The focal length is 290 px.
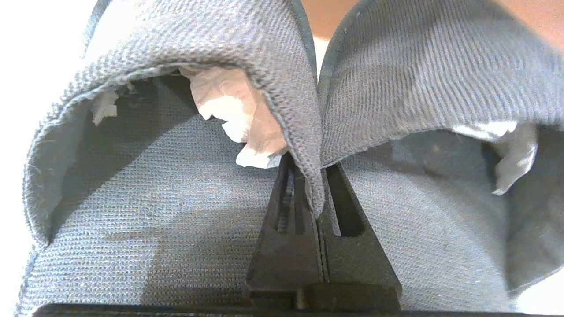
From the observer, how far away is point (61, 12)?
32.1 cm
